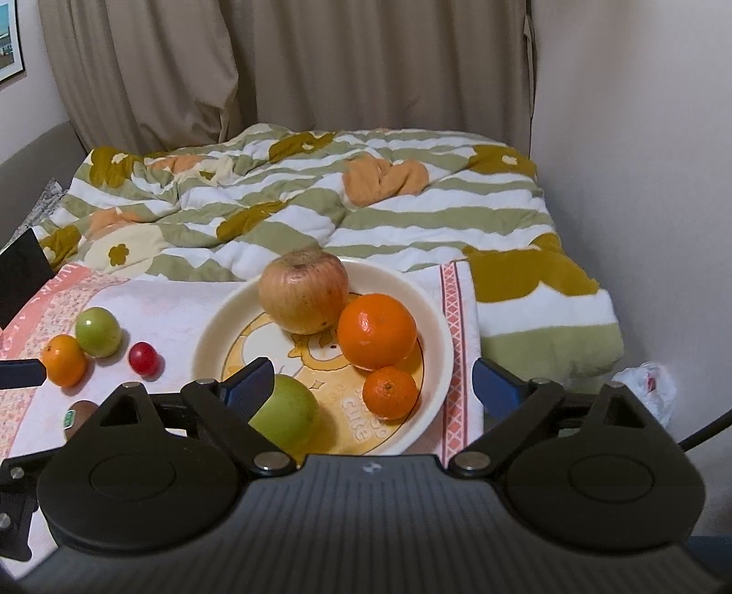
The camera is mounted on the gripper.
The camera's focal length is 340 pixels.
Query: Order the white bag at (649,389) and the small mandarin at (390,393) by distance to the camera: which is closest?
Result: The small mandarin.
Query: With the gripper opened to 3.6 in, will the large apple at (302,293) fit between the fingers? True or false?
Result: True.
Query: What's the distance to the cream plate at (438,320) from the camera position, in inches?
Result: Around 9.9 in.
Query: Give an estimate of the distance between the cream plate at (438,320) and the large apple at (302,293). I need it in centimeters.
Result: Around 10.3 cm.
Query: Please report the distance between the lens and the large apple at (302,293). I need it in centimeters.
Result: Around 24.8 cm.
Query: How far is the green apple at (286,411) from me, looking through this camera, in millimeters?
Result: Around 187 mm.
